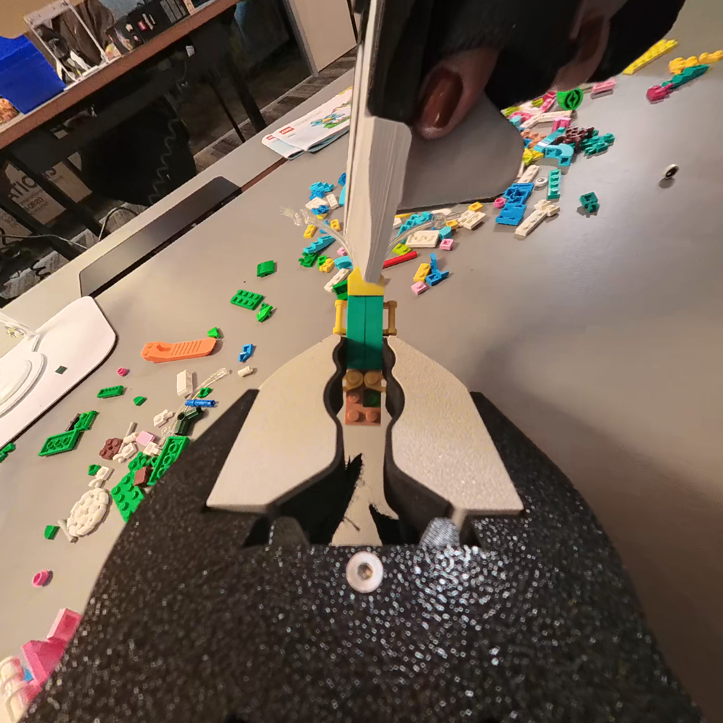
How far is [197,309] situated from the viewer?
296mm

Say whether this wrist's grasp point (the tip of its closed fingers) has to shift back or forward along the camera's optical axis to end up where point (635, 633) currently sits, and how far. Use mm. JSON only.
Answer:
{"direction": "back", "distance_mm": 97}

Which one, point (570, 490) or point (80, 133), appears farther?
point (80, 133)

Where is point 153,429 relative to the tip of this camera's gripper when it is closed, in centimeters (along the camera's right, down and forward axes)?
(-15.7, 6.0, 8.4)

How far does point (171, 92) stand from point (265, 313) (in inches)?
61.45

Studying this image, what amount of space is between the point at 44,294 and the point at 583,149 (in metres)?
0.677

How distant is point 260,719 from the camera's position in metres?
0.036

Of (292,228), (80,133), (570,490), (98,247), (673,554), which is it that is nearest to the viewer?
(570,490)

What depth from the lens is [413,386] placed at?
0.317 feet

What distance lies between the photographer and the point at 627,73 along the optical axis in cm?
27.8

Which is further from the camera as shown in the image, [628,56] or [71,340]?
[71,340]

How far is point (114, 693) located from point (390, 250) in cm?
23.8

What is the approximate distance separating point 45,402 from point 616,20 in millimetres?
454

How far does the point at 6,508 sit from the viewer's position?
0.758ft

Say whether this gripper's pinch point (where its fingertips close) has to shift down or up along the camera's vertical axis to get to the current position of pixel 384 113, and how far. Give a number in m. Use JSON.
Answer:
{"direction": "up", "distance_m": 0.064}

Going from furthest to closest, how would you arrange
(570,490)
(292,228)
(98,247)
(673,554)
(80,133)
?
1. (80,133)
2. (98,247)
3. (292,228)
4. (673,554)
5. (570,490)

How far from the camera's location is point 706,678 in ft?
0.311

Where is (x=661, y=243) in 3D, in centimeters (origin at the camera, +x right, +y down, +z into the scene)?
(17.7, -7.0, 17.9)

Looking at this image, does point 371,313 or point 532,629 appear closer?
point 532,629

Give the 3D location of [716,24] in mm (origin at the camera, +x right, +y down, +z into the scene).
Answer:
(323, -307, 276)

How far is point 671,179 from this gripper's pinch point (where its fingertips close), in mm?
241

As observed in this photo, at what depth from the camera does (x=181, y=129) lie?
50.67 inches

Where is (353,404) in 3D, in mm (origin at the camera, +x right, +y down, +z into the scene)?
(-3, 19, 135)

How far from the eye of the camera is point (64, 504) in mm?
215

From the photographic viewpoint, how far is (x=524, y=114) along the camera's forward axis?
29.0 cm

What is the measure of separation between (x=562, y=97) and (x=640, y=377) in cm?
28.2

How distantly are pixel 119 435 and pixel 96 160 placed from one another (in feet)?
5.431
